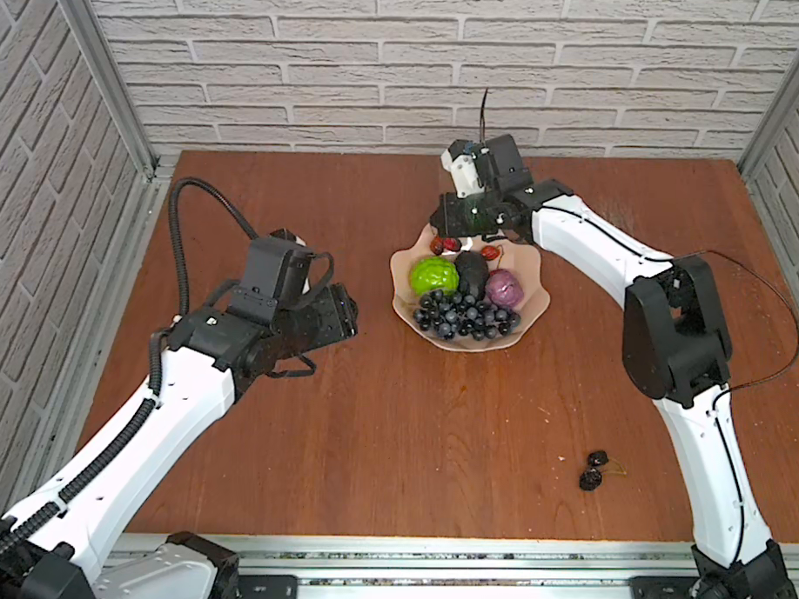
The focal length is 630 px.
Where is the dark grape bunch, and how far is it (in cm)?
(450, 316), 91.9 cm
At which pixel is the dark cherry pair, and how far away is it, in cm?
(595, 460), 85.7 cm
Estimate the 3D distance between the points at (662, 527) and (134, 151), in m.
1.105
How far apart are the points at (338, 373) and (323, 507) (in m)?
0.193
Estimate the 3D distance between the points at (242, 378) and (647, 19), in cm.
87.2
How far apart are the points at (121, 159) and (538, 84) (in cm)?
79.6
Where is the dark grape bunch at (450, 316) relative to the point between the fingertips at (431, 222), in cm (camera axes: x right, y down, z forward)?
2.6, 13.8, -11.1
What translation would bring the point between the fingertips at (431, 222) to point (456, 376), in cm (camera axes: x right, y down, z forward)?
3.7, 23.4, -7.6
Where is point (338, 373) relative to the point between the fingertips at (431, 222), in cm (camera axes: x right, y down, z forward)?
-14.3, 23.0, -7.3
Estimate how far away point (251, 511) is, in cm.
82.8
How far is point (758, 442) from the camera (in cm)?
90.0
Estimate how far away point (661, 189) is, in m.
1.248
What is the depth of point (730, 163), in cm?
127.4
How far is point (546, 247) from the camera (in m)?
0.771
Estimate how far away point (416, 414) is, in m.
0.917
